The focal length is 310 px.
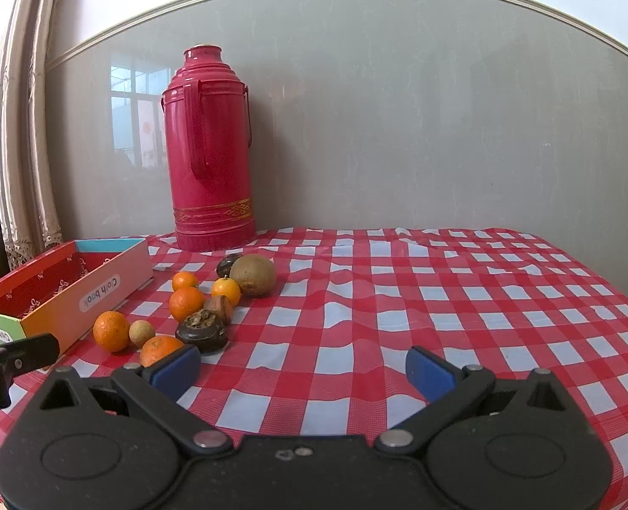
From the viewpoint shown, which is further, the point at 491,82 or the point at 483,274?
the point at 491,82

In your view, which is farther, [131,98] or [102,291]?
[131,98]

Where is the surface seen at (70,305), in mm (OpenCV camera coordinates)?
(-251, 49, 252)

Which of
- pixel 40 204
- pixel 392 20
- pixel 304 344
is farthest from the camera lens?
pixel 40 204

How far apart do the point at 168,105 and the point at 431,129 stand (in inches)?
18.76

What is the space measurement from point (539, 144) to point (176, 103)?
0.702 m

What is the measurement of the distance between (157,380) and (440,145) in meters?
0.607

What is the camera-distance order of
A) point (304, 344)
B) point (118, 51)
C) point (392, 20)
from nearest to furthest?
point (304, 344) < point (392, 20) < point (118, 51)

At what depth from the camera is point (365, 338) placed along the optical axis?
26.4 cm

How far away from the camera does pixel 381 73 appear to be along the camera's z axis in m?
0.523

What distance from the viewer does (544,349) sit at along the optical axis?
22.4cm

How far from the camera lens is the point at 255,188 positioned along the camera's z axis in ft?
2.037

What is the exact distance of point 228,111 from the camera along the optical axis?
0.457 m

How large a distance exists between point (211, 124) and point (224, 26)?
0.290 metres

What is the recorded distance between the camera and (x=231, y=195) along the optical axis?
1.646ft

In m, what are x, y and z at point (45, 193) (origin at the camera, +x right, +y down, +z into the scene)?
(-0.715, -0.179, 0.605)

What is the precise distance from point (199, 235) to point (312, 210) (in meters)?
0.232

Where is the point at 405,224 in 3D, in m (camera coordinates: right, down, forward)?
(0.182, -0.063, 0.610)

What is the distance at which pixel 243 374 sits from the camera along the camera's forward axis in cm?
22.9

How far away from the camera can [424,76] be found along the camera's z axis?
1.685 feet

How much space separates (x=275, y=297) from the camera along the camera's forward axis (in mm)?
352

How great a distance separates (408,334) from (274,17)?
0.622 m

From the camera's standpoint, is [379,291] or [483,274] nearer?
[379,291]
